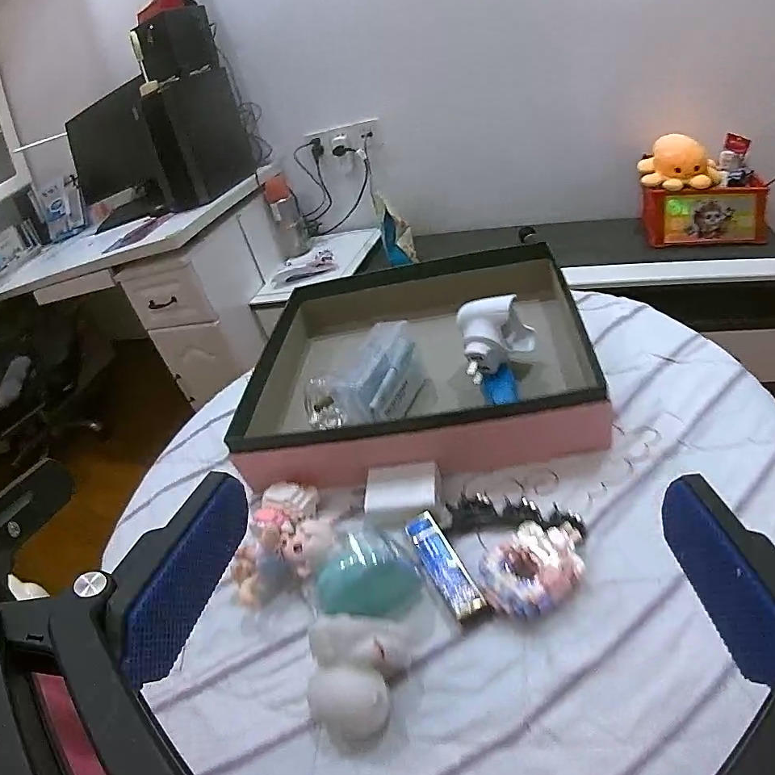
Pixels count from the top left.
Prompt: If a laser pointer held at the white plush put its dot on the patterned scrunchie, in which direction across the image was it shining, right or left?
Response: Right

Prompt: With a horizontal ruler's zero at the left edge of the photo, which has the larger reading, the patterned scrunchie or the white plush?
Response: The patterned scrunchie

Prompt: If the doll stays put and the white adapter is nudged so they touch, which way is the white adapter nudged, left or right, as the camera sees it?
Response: Left

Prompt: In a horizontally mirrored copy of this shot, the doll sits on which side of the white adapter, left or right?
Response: Right

